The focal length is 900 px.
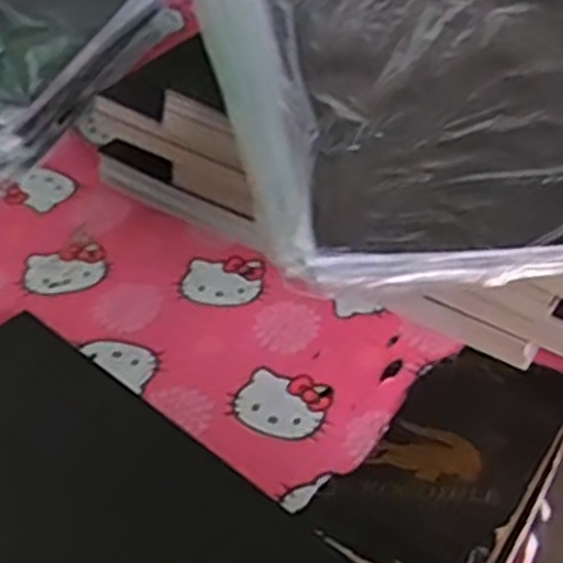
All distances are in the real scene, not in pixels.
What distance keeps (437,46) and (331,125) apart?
0.200m

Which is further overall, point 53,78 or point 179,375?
point 53,78

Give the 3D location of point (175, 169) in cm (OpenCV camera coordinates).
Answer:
(-11.1, -11.7, 94.3)

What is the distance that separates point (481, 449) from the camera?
75.6 centimetres

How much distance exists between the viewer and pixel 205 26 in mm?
933

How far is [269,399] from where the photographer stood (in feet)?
2.595

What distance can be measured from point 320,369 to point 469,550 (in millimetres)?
214

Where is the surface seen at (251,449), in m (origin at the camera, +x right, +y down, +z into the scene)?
(-0.025, 0.140, 0.743)

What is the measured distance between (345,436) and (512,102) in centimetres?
34.7

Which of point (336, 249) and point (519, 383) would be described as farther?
point (519, 383)

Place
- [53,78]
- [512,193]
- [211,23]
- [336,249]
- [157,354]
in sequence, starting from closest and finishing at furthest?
1. [336,249]
2. [512,193]
3. [157,354]
4. [211,23]
5. [53,78]

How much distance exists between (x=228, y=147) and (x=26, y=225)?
0.249 metres

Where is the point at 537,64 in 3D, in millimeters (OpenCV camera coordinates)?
(253, -214, 890)

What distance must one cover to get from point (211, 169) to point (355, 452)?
33.1cm

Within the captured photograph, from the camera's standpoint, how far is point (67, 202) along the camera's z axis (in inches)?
39.34

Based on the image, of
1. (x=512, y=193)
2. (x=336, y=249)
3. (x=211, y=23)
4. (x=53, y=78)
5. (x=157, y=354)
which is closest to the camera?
(x=336, y=249)

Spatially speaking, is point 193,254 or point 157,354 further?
point 193,254

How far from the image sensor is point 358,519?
703 millimetres

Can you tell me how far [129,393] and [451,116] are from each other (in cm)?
38.2

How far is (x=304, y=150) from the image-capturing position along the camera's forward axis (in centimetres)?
74.4

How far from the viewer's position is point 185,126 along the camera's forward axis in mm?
887

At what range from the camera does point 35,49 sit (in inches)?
45.28

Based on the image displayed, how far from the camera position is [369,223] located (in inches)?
27.44
